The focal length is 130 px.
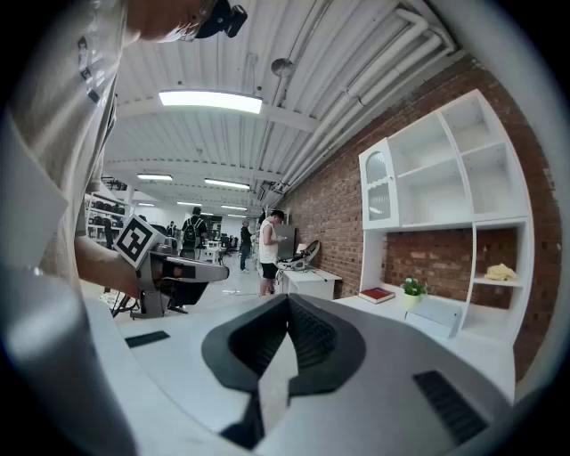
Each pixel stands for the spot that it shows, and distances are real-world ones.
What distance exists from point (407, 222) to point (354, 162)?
3.552ft

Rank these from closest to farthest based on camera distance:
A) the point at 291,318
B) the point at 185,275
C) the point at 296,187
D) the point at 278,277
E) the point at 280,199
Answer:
the point at 291,318 < the point at 185,275 < the point at 278,277 < the point at 296,187 < the point at 280,199

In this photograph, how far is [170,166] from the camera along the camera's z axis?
2743mm

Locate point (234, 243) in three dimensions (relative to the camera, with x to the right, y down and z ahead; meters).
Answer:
(-1.901, 0.559, 4.665)

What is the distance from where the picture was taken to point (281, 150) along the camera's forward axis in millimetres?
2499

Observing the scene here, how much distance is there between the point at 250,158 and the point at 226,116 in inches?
49.14

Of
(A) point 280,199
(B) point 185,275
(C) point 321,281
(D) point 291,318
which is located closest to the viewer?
(D) point 291,318

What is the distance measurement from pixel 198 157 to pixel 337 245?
3.513m

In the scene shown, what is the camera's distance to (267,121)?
1715mm

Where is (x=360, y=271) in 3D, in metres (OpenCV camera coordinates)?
(0.758, 0.447, 1.262)

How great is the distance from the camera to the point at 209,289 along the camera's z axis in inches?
95.25

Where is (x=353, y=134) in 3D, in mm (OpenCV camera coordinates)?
(860, -1219, 1447)

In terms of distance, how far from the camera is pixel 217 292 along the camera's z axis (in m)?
2.375

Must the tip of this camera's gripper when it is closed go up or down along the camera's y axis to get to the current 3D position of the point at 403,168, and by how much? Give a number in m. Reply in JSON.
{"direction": "up", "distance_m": 0.479}

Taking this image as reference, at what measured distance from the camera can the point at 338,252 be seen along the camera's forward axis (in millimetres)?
1635

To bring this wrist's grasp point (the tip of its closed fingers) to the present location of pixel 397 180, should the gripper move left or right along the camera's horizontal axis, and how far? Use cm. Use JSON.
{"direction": "right", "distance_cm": 71.5}

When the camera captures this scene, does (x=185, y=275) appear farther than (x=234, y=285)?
No

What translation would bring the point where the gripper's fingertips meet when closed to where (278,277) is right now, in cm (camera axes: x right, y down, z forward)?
(-12.1, 65.8, 176.2)

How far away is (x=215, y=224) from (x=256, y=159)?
2994 mm

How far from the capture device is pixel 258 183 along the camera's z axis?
415.3 cm

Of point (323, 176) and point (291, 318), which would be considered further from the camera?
point (323, 176)

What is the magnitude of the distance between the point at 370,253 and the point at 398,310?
456 millimetres

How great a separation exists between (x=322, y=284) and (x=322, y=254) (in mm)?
635

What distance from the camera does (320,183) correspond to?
87.66 inches

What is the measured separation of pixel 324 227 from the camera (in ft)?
6.599

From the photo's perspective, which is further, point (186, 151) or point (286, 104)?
point (186, 151)

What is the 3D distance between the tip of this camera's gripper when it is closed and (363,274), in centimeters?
103.2
